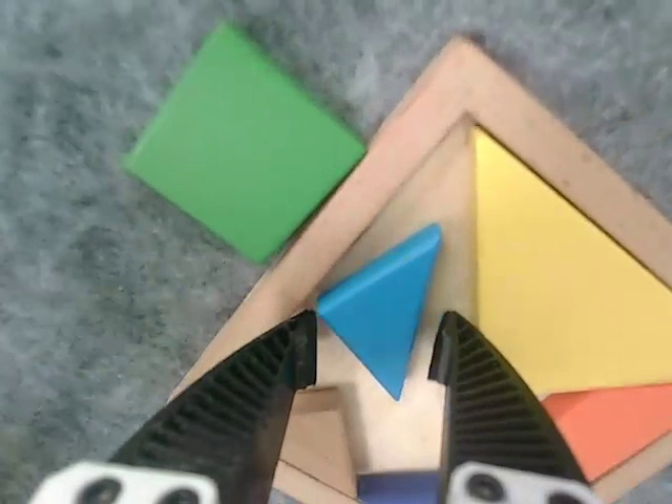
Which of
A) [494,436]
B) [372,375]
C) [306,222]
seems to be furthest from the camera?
[372,375]

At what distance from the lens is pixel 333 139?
9.5 centimetres

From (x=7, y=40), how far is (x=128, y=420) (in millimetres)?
100

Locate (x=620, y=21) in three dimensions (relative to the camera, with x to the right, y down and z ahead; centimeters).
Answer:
(5.1, -4.3, 8.9)

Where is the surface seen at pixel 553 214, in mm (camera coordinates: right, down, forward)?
(44, -8, 101)

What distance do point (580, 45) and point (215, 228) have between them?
0.081 m

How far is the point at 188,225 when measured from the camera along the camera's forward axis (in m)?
0.108

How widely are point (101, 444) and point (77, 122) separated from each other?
9.5cm

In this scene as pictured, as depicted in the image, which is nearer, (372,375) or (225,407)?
(225,407)

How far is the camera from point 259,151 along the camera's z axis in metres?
0.095

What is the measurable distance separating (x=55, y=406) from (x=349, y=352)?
0.084m

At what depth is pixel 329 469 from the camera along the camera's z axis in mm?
133

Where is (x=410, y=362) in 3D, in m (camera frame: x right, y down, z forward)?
(0.017, 0.030, 0.127)

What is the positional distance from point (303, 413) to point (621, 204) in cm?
9.0

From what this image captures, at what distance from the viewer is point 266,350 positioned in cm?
10.6

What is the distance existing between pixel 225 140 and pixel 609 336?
9.8cm

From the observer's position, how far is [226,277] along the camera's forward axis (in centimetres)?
11.4

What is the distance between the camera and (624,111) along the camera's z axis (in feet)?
0.315

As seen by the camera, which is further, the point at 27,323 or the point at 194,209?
the point at 27,323

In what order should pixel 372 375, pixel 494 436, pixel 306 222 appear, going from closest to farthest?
pixel 494 436 → pixel 306 222 → pixel 372 375

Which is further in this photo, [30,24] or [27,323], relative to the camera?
[27,323]

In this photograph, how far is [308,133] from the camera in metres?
0.094

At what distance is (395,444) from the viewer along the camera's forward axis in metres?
0.140
